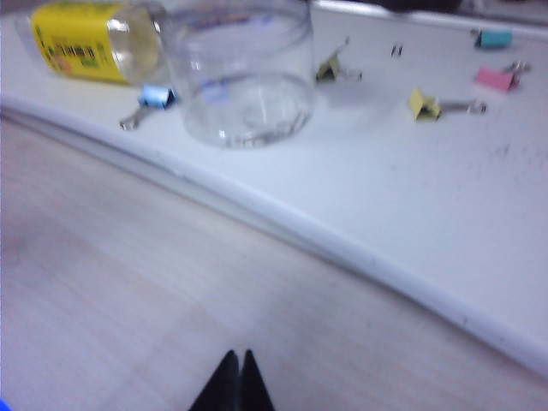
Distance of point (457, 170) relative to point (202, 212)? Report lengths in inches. 7.1
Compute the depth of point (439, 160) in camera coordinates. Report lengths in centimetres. 23.3
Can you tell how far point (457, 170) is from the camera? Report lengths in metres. 0.226
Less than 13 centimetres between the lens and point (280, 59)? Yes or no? No.
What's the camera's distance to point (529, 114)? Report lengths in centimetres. 26.1
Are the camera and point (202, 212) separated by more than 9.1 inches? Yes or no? Yes.
